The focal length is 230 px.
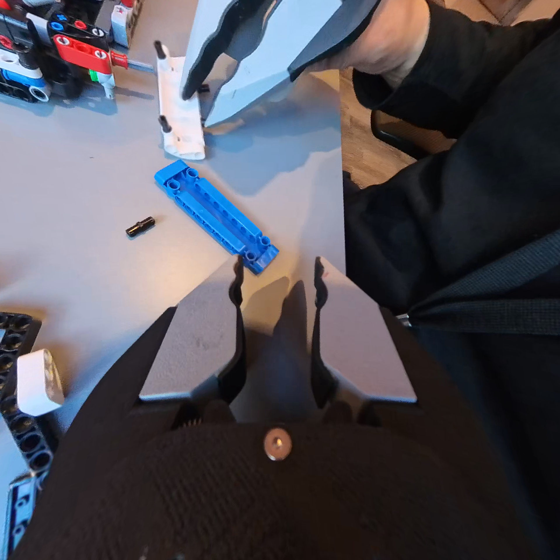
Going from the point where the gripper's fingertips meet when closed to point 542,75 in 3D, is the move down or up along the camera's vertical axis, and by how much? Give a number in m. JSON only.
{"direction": "up", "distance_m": 0.115}

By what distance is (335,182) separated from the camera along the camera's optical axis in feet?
0.725

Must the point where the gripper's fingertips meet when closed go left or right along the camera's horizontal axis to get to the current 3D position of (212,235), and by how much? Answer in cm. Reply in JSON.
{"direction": "left", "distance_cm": 4.4}

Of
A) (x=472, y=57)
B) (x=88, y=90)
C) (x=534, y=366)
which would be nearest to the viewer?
(x=534, y=366)

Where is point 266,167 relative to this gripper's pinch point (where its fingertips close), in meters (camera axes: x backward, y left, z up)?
(-0.039, 0.011, 0.077)

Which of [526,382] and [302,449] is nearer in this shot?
[302,449]

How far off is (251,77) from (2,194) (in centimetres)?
14.7

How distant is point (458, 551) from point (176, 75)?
0.853ft

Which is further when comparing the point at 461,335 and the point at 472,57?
the point at 472,57

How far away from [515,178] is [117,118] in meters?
0.258

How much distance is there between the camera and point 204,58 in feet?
0.484

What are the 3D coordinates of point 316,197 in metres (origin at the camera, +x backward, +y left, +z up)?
(-0.205, -0.032, 0.072)

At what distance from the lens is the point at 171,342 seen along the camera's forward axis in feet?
0.255

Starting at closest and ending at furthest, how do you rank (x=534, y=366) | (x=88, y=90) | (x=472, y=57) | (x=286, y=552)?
(x=286, y=552)
(x=534, y=366)
(x=88, y=90)
(x=472, y=57)

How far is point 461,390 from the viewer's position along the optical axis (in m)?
0.144

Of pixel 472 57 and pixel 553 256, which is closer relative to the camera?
pixel 553 256

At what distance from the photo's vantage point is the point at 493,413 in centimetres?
13.0

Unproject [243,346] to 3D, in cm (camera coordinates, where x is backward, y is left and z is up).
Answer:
(-7.8, 1.2, -2.2)

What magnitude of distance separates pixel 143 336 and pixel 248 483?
0.057 metres

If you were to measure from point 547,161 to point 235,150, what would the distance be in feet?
0.657

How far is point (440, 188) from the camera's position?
7.35 inches

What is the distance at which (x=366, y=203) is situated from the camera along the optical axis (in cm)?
22.9

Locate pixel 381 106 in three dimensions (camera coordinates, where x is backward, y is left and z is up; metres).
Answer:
(-0.246, -0.107, 0.182)

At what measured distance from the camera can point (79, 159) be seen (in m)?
0.135

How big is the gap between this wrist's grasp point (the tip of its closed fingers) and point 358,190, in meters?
0.178

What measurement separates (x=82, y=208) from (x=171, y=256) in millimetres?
51

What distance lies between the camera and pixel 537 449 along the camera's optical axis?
11.3 centimetres
